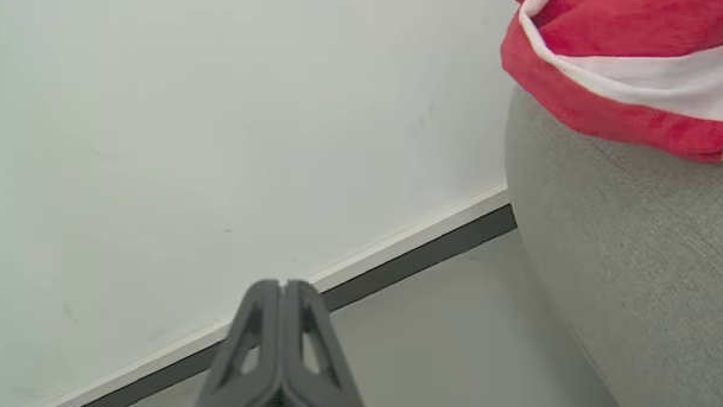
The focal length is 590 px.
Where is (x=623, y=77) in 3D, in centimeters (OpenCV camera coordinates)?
(11.0, -5.3, 26.8)

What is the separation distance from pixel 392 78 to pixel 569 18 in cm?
39.8

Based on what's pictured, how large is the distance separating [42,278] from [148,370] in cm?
21.1

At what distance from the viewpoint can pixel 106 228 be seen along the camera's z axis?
72.2cm

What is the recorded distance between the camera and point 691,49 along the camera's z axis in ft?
0.83

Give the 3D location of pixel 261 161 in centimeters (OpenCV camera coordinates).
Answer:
(-12.4, -5.1, 71.0)

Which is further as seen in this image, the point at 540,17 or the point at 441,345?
the point at 441,345

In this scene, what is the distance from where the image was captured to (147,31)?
61.7cm

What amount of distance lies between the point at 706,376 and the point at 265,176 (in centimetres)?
54.6

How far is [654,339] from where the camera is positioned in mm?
292

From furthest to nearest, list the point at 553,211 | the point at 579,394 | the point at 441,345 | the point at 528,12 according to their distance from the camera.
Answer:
1. the point at 441,345
2. the point at 579,394
3. the point at 553,211
4. the point at 528,12

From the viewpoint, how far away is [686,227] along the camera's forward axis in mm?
280

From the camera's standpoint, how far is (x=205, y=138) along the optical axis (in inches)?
26.97

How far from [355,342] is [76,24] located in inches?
19.86

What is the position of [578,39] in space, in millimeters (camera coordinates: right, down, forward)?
(99, -75, 291)

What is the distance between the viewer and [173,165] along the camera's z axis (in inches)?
27.38

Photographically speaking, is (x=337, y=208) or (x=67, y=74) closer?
(x=67, y=74)

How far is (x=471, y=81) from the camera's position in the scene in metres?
0.70

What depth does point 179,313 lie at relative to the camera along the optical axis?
2.645 ft

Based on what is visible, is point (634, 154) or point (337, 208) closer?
point (634, 154)

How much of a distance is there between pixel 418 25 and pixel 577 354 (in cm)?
38.6

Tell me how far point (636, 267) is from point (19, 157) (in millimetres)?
657

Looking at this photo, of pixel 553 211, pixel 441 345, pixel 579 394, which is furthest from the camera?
pixel 441 345
